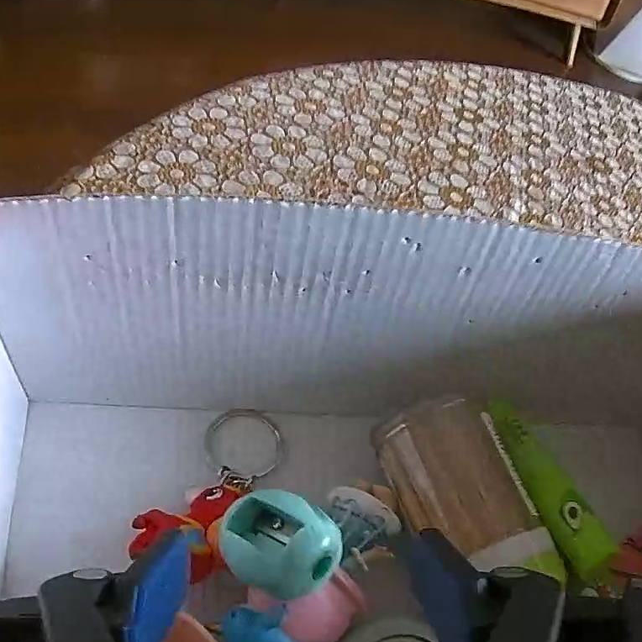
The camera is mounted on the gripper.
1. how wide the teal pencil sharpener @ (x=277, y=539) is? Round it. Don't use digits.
Four centimetres
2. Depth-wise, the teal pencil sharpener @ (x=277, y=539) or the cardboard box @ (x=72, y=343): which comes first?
The teal pencil sharpener
